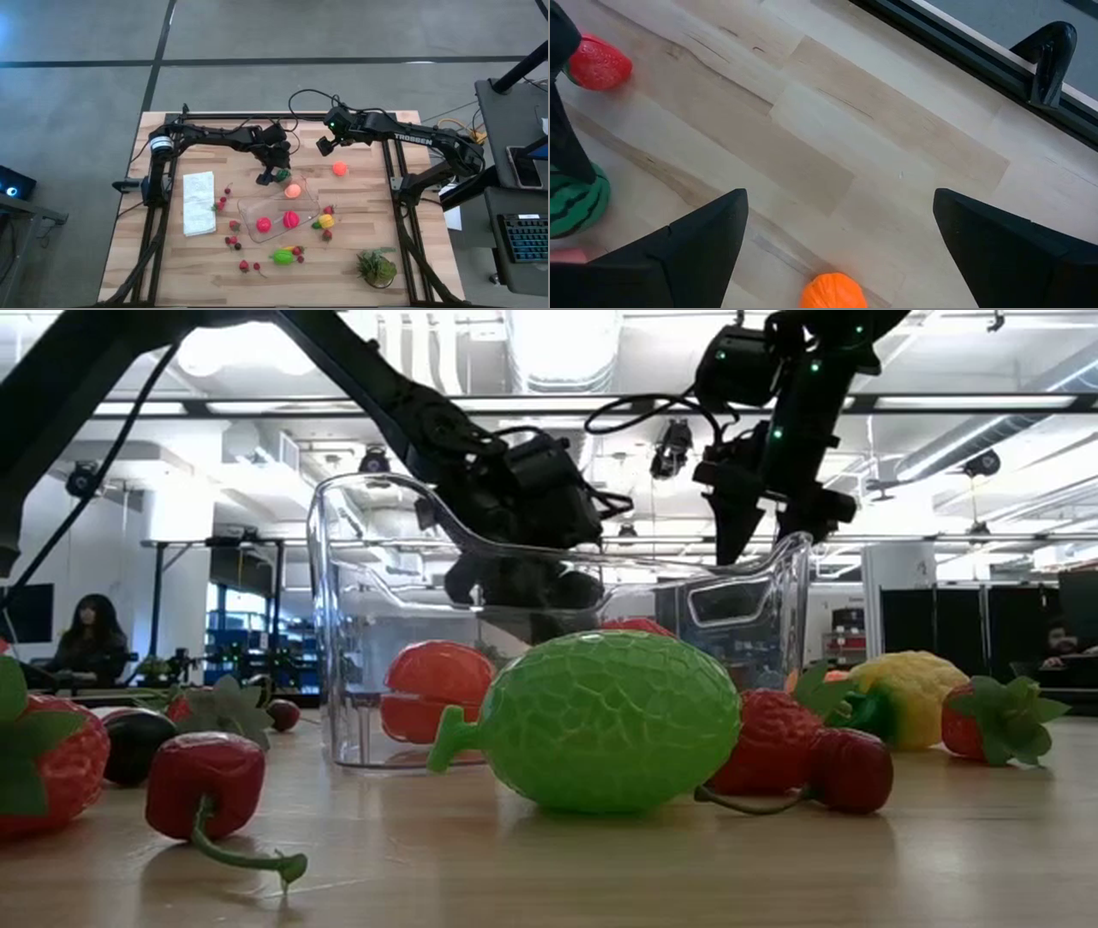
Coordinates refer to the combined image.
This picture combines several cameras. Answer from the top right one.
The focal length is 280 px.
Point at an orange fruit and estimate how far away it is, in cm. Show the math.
Pixel: (833, 290)
Opposite edges: (802, 289), (863, 289)
Span in pixels = 863 − 802 = 61 px
Real span ≈ 4.6 cm
Distance = focal length × real span / span in pixels = 280 × 4.6 / 61 = 21.1 cm
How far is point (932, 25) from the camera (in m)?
0.253
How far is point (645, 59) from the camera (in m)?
0.258
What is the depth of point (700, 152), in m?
0.247
